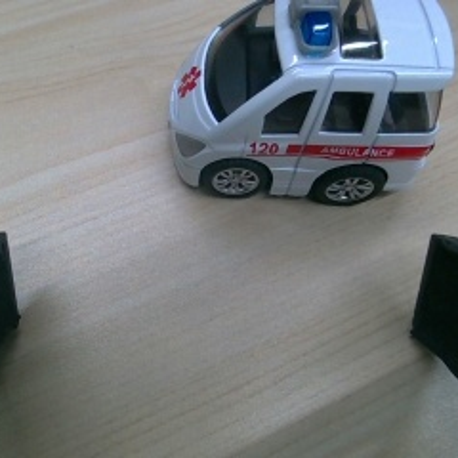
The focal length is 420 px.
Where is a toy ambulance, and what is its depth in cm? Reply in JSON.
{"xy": [313, 102], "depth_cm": 8.3}
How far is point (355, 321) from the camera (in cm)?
9.7
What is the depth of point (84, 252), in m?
0.10
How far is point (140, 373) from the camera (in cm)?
9.2
